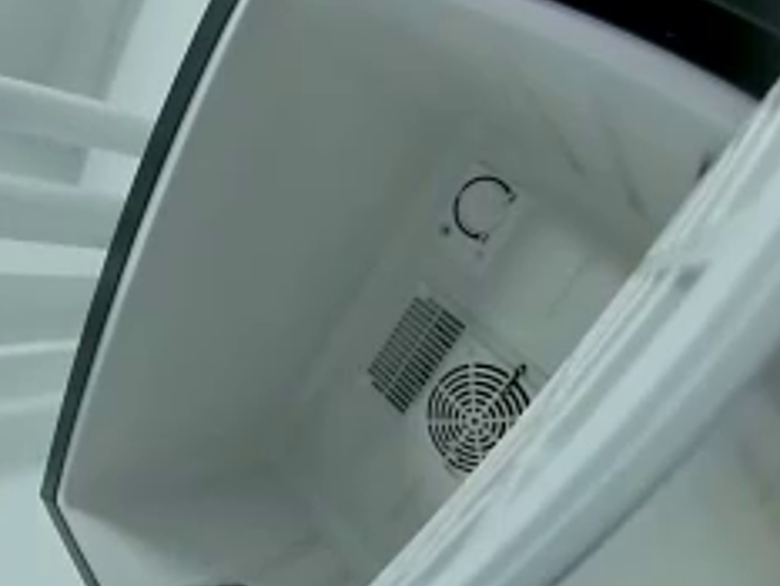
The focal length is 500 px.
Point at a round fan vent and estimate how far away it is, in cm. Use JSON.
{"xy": [477, 400], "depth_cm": 35.5}
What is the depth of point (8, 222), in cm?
89.3
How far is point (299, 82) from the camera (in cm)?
23.7
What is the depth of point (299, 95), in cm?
24.3
